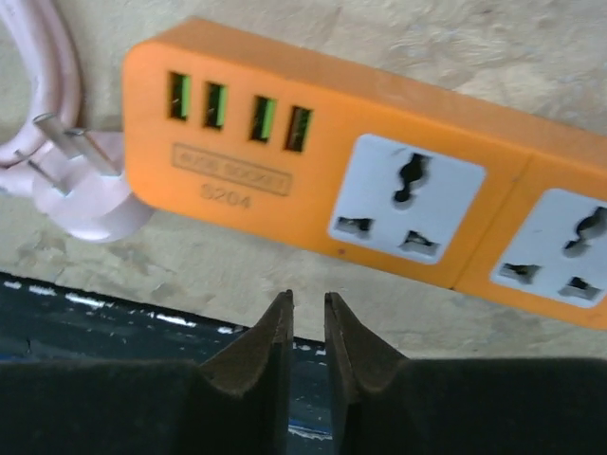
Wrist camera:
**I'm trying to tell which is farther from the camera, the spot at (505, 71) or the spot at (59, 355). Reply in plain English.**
The spot at (59, 355) is the farther one.

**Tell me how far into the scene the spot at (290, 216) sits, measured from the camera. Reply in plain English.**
The camera is 11.9 centimetres from the spot at (290, 216).

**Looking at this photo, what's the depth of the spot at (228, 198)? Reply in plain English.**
That's 11.9 centimetres.

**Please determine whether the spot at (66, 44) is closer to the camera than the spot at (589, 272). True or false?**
False.

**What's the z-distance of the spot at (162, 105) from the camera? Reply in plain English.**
Maybe 10.7 centimetres.

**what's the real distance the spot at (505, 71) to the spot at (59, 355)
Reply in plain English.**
About 24.9 centimetres apart.

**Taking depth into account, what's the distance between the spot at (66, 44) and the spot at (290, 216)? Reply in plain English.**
~9.1 centimetres

